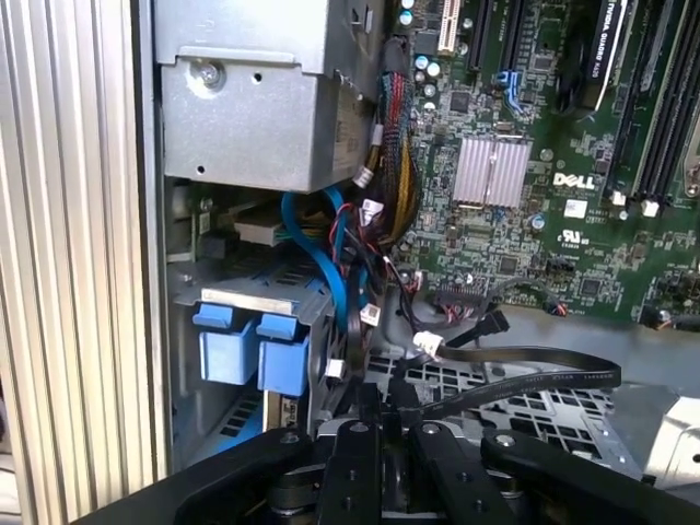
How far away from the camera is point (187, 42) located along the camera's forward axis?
0.16m

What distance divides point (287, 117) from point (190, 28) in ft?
0.15

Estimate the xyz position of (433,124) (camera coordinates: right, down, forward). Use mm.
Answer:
(55, -95, 287)

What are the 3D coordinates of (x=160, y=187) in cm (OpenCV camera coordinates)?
(-8.0, -3.3, 18.0)

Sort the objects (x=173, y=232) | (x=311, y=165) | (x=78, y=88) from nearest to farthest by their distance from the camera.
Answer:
(x=311, y=165) < (x=173, y=232) < (x=78, y=88)

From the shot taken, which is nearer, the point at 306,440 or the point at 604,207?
the point at 306,440

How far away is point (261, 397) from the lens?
314 millimetres

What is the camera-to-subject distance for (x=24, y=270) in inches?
15.93

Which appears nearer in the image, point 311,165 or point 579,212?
point 311,165

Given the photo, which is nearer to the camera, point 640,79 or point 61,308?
point 640,79

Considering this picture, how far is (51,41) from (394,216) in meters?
0.32

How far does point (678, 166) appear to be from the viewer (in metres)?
0.27

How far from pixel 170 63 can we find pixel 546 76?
222 mm

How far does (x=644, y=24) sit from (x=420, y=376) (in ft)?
0.86

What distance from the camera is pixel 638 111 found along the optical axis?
25.2 cm

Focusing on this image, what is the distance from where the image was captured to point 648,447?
0.798 ft

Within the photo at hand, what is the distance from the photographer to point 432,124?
0.29 metres

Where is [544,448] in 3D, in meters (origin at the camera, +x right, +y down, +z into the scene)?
(0.045, 0.042, 0.099)

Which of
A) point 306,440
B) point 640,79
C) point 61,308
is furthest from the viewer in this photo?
point 61,308

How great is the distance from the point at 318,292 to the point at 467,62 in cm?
17.5

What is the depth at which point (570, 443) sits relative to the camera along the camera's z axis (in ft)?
0.87

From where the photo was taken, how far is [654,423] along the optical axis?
0.791ft
